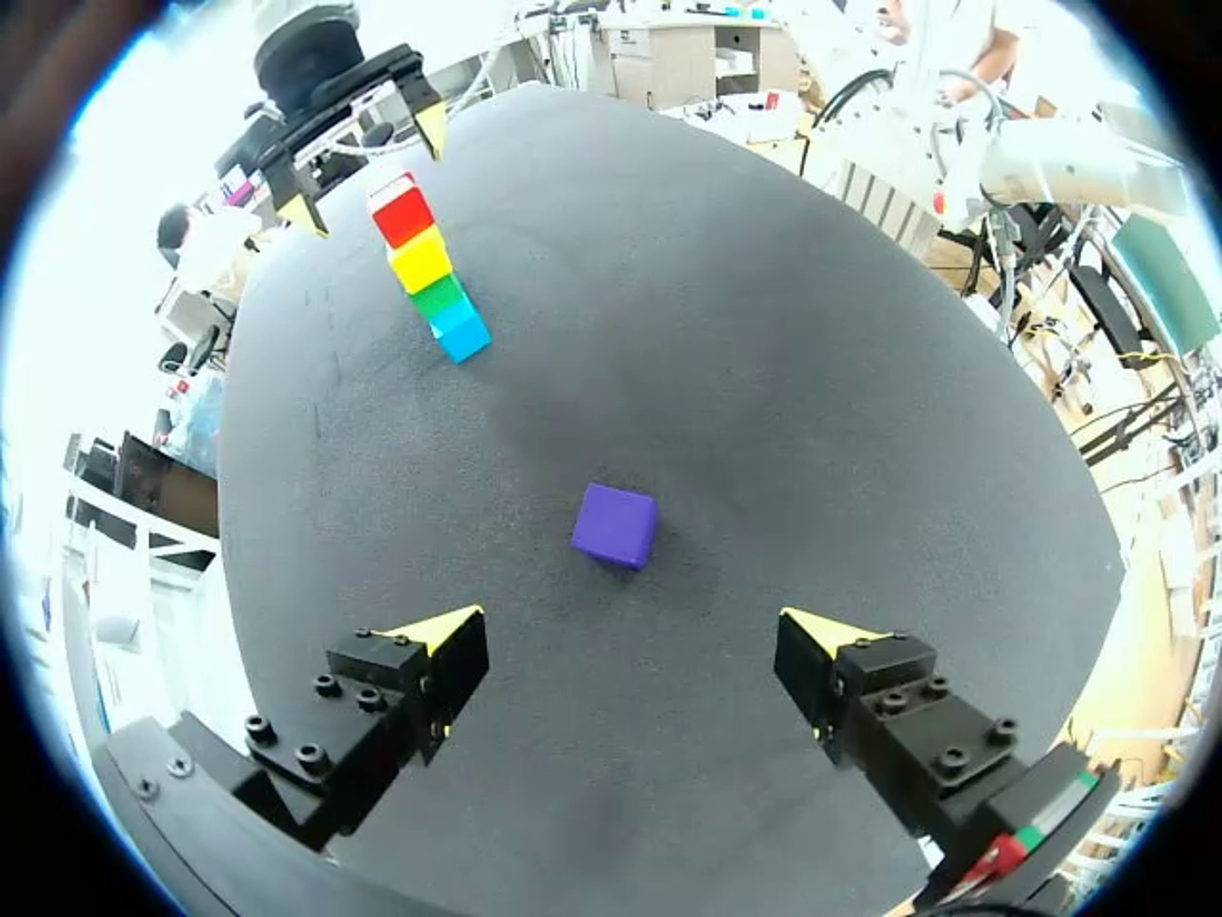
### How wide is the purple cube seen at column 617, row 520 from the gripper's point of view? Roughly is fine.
3 cm

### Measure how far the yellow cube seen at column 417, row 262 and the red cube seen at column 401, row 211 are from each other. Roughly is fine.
3 cm

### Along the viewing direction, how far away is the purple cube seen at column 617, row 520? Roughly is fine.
17 cm

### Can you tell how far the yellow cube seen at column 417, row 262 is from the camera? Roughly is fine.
19 cm

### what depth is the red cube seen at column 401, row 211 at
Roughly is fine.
16 cm

